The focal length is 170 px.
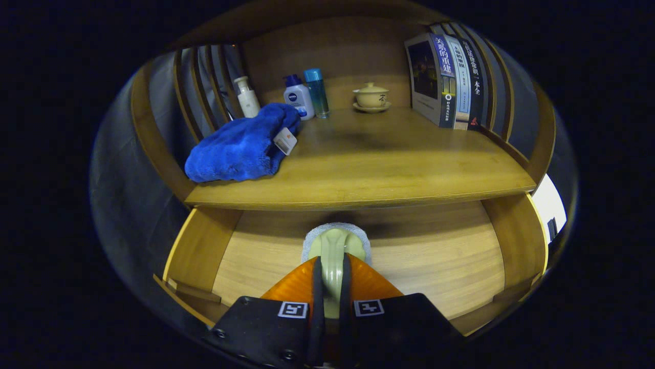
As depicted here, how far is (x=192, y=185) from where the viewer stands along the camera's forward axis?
0.22 m

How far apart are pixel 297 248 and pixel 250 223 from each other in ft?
0.42

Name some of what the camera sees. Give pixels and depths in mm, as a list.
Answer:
- table (388,168): 218 mm

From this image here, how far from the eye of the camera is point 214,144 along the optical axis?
196 millimetres

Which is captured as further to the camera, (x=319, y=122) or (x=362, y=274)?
(x=319, y=122)

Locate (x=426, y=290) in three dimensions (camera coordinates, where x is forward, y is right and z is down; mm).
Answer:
(182, 143, 173)

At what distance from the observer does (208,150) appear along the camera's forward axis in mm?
185

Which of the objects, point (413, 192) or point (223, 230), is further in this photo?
point (223, 230)

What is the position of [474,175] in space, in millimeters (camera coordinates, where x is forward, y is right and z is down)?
(193, 224, -29)

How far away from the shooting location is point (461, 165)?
0.21 m

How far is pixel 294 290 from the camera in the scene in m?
0.09

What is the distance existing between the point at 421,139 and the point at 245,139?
0.984 ft

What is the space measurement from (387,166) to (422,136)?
0.15 m

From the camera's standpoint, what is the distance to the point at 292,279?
3.98 inches

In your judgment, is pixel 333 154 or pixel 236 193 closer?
pixel 236 193

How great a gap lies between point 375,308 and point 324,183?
16.5cm

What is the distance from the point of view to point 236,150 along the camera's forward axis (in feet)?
0.60

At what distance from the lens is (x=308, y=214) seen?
32.8cm
